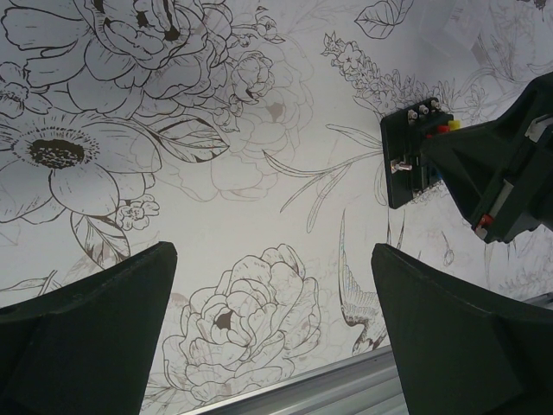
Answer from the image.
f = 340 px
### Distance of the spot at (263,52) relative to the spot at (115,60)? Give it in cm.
8.7

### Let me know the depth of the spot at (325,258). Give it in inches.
11.3

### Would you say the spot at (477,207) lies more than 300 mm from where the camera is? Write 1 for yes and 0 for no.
0

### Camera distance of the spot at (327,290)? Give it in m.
0.299

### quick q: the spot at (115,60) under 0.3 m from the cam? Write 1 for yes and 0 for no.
1

